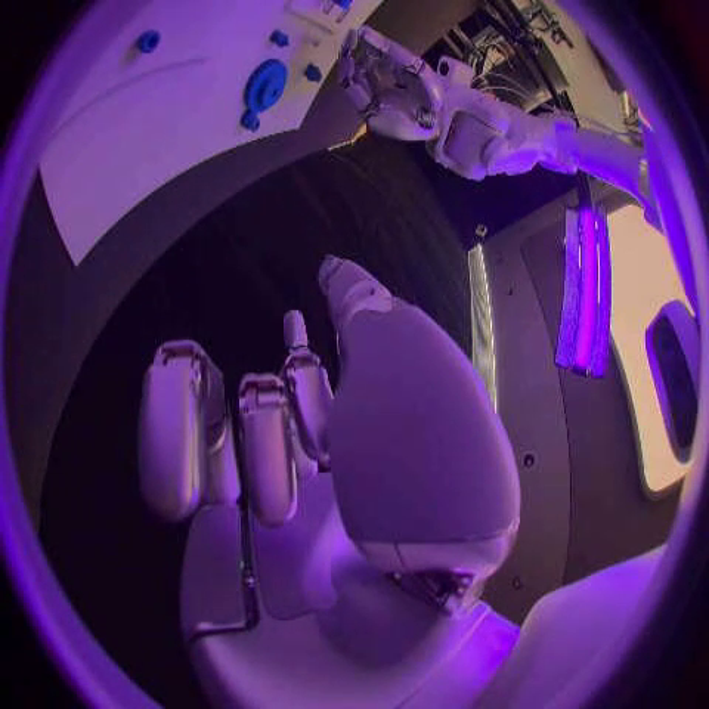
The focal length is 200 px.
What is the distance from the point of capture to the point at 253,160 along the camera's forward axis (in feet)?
0.858

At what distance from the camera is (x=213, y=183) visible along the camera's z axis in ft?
0.706

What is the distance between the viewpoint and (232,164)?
0.726ft
